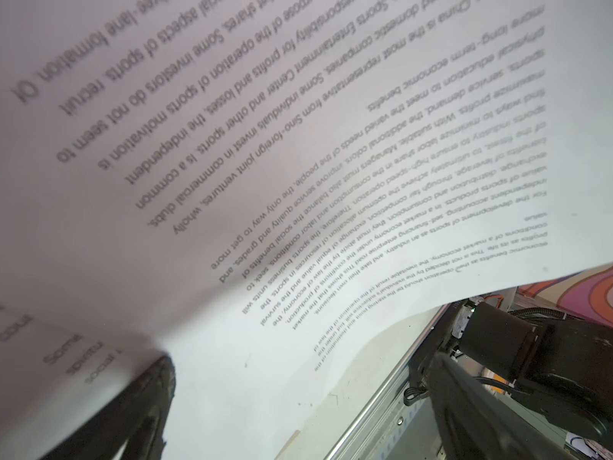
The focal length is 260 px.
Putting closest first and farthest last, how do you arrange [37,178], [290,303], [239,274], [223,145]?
[37,178] < [223,145] < [239,274] < [290,303]

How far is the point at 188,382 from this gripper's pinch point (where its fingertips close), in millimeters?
46

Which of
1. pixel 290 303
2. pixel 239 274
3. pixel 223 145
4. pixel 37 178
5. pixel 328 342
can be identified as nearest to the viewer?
pixel 37 178

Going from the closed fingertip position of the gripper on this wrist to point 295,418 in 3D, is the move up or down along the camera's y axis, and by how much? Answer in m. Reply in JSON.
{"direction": "down", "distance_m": 0.060}

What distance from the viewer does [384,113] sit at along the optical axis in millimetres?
99

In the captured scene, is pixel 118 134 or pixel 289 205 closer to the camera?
pixel 118 134

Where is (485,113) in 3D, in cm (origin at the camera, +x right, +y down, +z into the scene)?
(6.9, -4.2, 10.1)

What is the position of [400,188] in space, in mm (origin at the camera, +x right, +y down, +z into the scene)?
(44, -18, 122)

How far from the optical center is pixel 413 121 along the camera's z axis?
0.102 m

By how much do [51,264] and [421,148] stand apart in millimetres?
129

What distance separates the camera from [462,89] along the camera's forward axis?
97 millimetres

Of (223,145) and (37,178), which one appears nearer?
(37,178)

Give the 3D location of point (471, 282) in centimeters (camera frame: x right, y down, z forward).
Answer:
(9.9, 2.9, 15.9)

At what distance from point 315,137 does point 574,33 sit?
89mm

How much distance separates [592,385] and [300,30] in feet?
1.047

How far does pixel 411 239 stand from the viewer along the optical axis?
0.143 meters

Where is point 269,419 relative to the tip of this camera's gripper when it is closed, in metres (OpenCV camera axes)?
(-0.016, 0.050, 0.050)

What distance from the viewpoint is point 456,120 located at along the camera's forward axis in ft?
0.339

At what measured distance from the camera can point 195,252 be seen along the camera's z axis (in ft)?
0.283

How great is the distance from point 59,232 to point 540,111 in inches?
6.32

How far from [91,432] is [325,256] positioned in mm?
99

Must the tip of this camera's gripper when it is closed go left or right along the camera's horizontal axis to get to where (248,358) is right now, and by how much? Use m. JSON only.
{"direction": "left", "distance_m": 0.023}

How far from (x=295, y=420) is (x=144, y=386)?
0.377 feet

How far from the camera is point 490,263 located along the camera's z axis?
0.147m

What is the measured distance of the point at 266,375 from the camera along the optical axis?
0.132 m

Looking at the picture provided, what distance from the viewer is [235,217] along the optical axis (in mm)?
91

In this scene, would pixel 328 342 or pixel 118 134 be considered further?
pixel 328 342
